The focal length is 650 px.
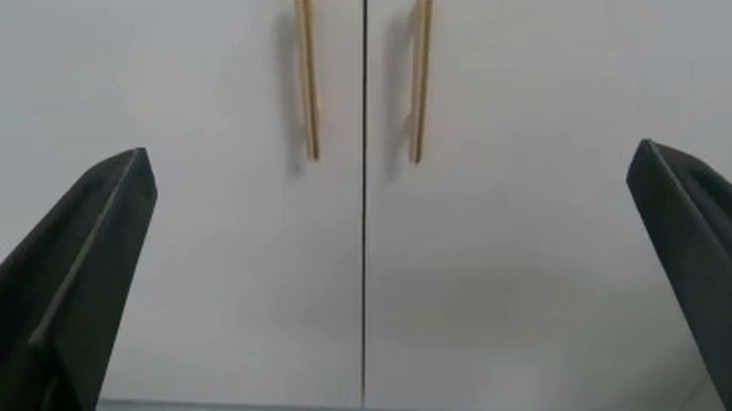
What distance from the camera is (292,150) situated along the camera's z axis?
1.626 feet

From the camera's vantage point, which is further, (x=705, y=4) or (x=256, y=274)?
(x=256, y=274)

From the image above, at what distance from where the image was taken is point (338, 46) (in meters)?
0.418

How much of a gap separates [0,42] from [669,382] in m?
0.692

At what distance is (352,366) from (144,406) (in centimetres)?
33.2

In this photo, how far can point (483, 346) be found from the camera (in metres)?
0.655

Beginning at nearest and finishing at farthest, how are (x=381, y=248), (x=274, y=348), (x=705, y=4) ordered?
(x=705, y=4)
(x=381, y=248)
(x=274, y=348)

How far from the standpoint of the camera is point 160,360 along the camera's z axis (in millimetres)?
726

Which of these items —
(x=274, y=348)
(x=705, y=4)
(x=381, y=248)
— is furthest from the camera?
(x=274, y=348)

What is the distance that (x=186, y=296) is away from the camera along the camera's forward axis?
2.084 feet

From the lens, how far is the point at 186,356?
716mm

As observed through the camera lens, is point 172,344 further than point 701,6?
Yes

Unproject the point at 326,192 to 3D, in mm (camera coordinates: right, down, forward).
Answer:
(-32, -11, 521)

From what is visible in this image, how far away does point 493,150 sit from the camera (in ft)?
1.549

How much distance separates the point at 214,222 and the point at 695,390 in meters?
0.536

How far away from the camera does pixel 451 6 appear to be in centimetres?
39.4

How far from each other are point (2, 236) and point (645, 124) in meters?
0.551

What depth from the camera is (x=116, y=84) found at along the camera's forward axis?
45.9cm

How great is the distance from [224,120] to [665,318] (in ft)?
1.445

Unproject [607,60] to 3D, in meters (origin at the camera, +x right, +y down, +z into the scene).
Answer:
(0.154, -0.093, 0.420)

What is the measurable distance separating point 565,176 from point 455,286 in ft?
0.497

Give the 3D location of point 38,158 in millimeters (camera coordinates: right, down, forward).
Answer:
(-265, -38, 519)
